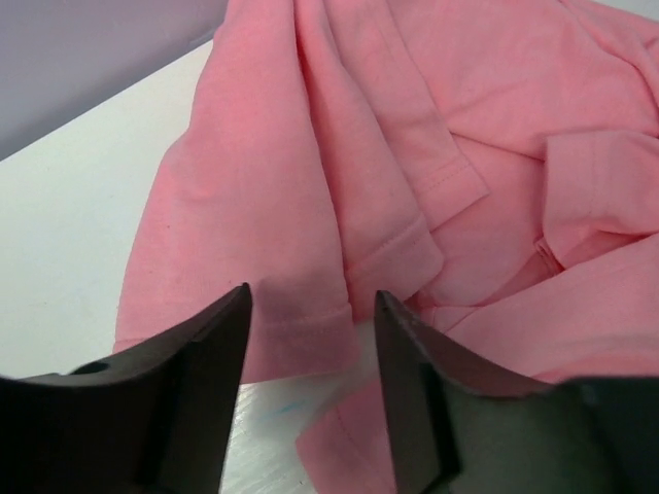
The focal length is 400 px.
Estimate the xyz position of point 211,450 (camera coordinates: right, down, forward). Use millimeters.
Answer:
(-30, 52, 105)

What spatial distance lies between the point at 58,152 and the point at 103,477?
186 millimetres

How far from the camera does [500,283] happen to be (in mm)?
168

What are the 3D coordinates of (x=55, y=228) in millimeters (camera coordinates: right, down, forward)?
(-129, -10, 189)

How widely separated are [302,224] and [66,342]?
0.397 feet

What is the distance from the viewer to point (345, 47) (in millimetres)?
173

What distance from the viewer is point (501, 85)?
178 millimetres

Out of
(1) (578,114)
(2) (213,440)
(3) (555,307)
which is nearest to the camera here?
(2) (213,440)

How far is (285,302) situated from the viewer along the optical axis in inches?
6.01

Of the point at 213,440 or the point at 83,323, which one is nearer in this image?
the point at 213,440

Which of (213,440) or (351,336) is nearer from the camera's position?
(213,440)

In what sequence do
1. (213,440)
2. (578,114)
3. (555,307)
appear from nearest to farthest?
(213,440)
(555,307)
(578,114)

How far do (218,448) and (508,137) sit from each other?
0.165 metres

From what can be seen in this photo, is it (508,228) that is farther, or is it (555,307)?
(508,228)

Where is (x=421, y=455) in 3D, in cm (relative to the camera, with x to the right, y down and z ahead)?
(1.9, 4.1, 8.0)

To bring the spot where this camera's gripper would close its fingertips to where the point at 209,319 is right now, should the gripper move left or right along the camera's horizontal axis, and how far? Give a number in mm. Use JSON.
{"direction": "left", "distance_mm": 26}

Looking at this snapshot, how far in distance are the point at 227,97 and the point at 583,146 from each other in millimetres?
146

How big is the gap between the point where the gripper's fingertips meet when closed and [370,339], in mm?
38

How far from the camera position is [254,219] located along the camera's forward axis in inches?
6.31

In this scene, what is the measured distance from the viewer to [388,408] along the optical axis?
12.2 centimetres

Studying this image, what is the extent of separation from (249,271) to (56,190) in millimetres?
112

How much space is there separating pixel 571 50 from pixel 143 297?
0.718ft

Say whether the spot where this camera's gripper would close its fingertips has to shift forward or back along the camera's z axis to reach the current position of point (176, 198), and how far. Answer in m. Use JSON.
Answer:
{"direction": "forward", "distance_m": 0.025}

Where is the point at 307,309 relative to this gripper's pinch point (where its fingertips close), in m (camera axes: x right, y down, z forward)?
(-0.002, 0.005, 0.004)

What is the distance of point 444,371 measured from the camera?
0.076m

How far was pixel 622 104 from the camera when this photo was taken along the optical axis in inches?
6.61

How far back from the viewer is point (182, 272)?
0.178 metres
